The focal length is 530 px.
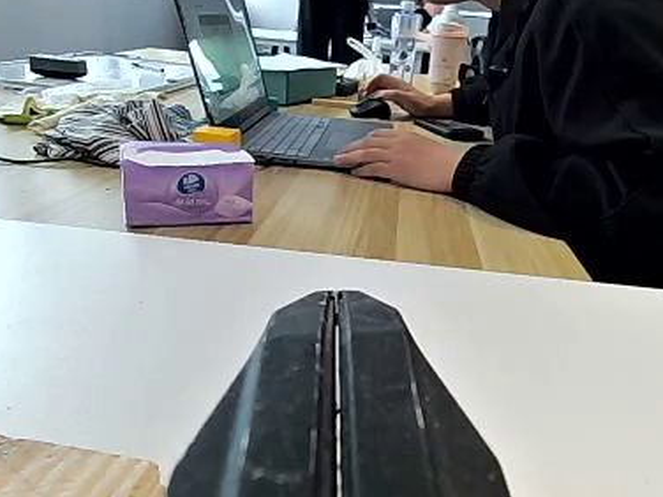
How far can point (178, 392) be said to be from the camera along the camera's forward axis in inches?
11.08

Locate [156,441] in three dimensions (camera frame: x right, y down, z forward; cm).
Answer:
(-8.3, 9.1, 24.7)

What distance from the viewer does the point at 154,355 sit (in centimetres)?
31.0

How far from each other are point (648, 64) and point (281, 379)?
59.3 centimetres

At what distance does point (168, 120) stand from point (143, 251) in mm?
418

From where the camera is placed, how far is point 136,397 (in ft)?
0.902

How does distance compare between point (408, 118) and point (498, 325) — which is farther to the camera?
point (408, 118)

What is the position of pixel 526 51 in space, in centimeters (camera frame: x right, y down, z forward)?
(23.1, -23.2, 65.7)

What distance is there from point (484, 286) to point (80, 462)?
1.025 ft

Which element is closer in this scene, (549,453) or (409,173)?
(549,453)

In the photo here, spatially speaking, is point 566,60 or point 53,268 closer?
point 53,268

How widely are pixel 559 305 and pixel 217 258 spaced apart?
0.879 ft

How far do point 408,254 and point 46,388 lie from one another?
336mm

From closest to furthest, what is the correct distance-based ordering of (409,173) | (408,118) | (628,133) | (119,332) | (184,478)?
1. (184,478)
2. (119,332)
3. (628,133)
4. (409,173)
5. (408,118)

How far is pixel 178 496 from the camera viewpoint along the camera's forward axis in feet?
0.196

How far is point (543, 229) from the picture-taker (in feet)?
1.956

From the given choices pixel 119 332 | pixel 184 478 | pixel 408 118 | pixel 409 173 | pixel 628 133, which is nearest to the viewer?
pixel 184 478

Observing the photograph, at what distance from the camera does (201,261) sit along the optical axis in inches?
16.94

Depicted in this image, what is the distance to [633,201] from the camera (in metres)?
0.532

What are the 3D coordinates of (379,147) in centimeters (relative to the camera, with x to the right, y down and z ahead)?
(6.7, -13.8, 74.6)

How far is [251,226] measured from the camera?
55.6cm

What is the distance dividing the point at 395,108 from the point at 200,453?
123.6 cm

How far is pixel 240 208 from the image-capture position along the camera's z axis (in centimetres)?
54.6
